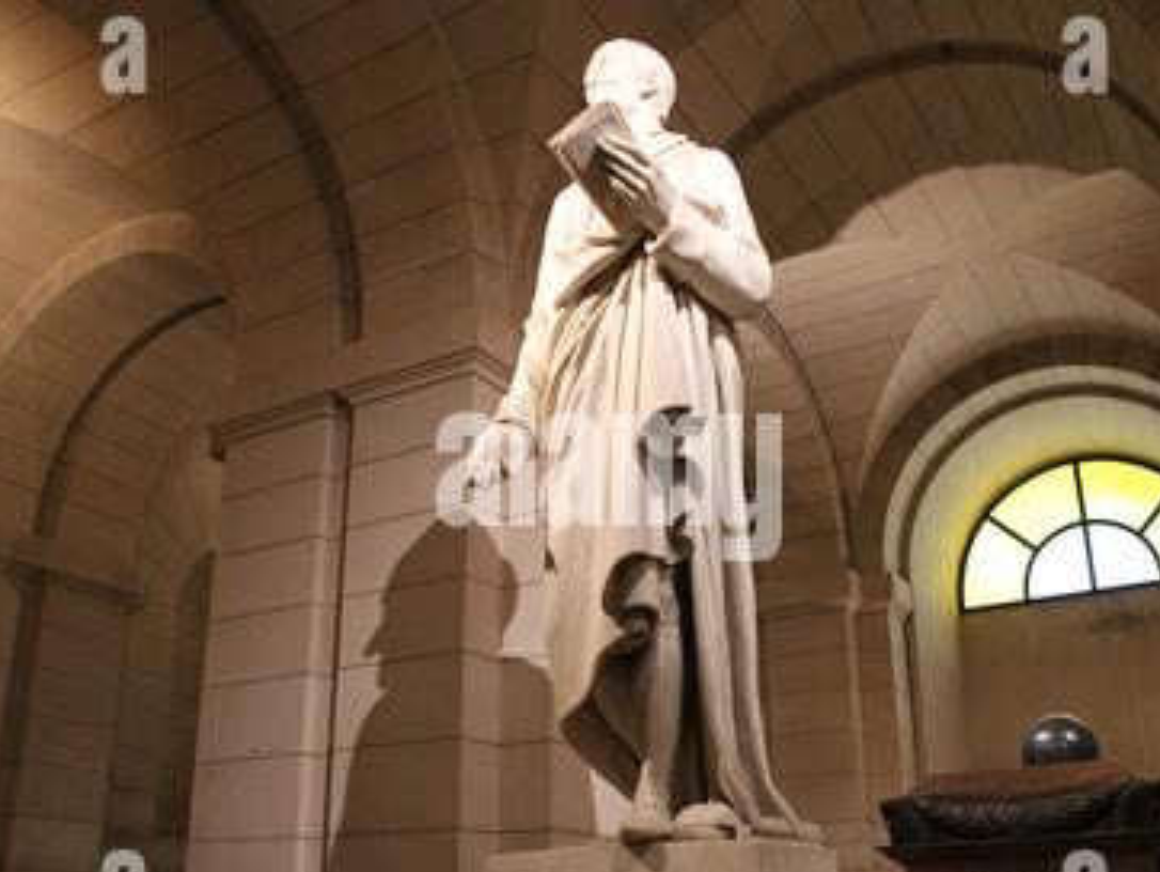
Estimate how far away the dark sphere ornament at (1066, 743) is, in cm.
487.1
